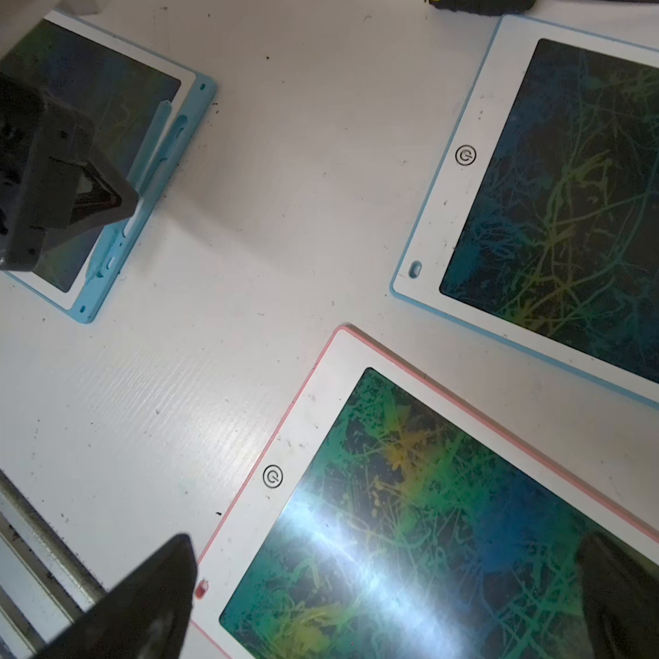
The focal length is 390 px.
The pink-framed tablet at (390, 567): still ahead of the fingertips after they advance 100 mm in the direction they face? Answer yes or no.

no

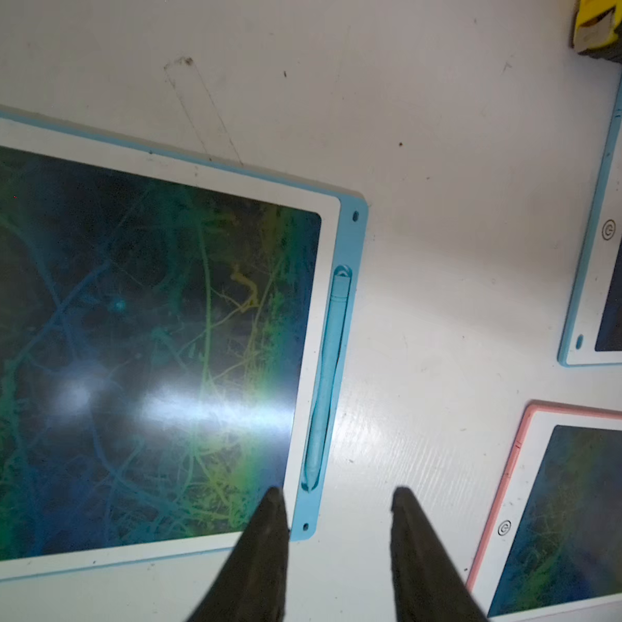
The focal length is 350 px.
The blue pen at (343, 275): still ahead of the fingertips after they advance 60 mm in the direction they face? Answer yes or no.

yes

